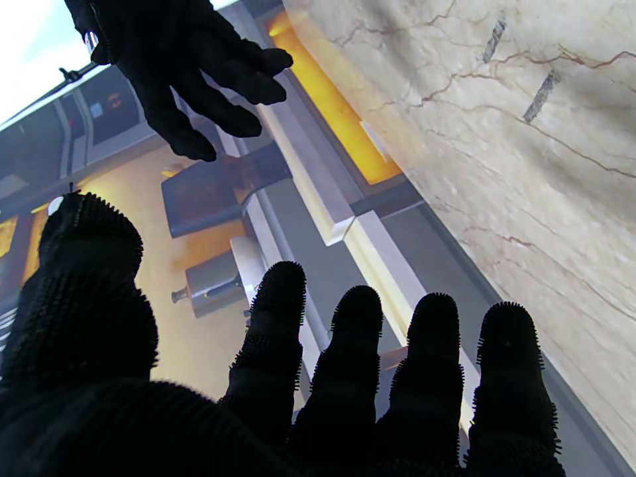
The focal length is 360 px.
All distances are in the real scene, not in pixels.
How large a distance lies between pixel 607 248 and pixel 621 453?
0.272 m

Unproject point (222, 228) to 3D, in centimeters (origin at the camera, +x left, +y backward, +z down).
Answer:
(17.0, -65.3, -1.7)

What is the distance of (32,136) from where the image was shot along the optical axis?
3.273 ft

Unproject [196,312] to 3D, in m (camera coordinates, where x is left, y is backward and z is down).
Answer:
(0.190, -0.567, 0.116)

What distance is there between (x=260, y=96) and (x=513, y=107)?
0.630 feet

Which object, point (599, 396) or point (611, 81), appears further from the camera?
point (599, 396)

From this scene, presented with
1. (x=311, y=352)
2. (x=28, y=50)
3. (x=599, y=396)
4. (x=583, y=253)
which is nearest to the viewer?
(x=583, y=253)

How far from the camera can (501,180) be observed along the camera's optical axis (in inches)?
13.46

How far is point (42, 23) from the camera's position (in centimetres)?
89.0

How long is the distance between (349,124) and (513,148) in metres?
0.467

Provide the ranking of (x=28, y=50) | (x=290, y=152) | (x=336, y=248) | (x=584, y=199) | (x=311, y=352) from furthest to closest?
(x=28, y=50) > (x=290, y=152) > (x=336, y=248) > (x=311, y=352) > (x=584, y=199)

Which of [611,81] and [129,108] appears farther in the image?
[129,108]

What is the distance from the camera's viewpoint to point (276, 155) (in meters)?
0.724

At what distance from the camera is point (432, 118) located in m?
0.419

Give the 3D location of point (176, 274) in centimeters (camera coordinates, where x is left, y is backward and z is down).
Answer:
(24.0, -61.7, 6.2)

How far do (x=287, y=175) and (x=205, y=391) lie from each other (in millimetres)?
396

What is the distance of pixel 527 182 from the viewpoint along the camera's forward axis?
0.303m

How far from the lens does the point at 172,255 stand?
25.39 inches

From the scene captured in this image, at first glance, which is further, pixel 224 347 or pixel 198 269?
pixel 198 269

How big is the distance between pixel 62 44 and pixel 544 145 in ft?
3.767

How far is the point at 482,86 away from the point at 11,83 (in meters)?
1.174

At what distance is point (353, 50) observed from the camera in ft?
1.846

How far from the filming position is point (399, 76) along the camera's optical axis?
17.60 inches
